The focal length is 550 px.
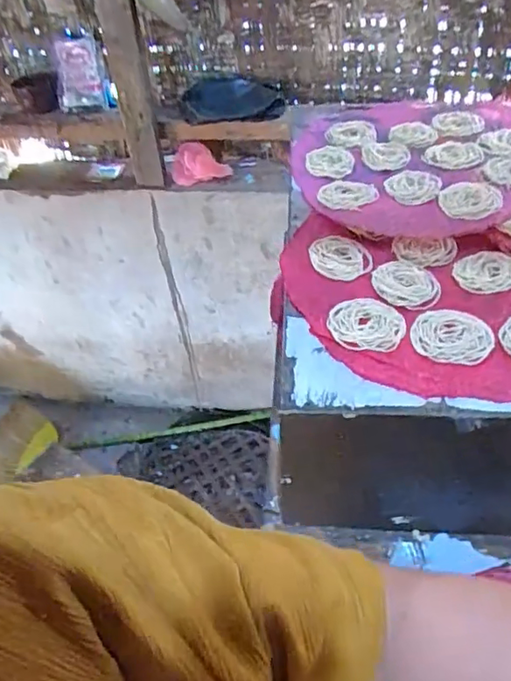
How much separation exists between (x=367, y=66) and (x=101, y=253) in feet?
2.28

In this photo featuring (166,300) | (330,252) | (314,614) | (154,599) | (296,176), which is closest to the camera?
(154,599)

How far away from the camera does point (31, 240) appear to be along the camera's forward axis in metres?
1.27

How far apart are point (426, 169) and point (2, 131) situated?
2.926 feet

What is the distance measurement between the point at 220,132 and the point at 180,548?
96.5cm

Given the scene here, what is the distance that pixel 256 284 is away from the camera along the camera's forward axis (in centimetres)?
132.3

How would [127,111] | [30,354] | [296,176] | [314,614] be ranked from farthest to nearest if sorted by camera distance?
[30,354] > [127,111] > [296,176] > [314,614]

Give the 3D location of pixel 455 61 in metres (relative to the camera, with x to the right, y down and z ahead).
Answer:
(0.381, -0.532, 1.045)

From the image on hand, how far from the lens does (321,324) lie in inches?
21.52

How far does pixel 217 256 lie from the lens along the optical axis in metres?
1.26

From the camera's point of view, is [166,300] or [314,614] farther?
[166,300]

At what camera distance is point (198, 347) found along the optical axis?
1482 millimetres

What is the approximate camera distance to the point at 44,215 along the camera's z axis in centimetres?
120.8

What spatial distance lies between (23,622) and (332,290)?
44.8 centimetres

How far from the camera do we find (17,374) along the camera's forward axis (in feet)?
5.36

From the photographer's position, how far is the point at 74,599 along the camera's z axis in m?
0.20

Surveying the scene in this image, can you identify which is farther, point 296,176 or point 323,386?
point 296,176

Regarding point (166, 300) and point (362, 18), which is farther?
point (166, 300)

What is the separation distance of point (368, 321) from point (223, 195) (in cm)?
68.0

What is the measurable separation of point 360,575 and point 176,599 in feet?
0.37

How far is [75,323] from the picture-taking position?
4.767 feet

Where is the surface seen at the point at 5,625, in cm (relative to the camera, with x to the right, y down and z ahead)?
(-8.8, 10.0, 19.3)

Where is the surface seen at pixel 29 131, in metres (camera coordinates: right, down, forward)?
(-0.461, -0.425, 1.115)
